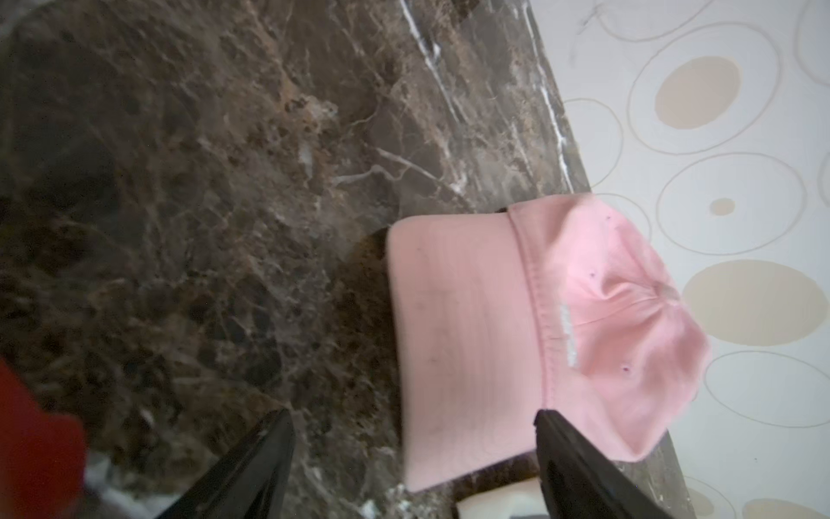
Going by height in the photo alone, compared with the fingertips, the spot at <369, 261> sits higher.
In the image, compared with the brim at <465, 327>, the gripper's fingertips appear lower.
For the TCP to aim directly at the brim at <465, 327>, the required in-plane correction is 2 cm right and 1 cm up.
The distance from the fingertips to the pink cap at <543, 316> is 8 cm.
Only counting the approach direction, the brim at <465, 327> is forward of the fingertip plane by 4 cm.
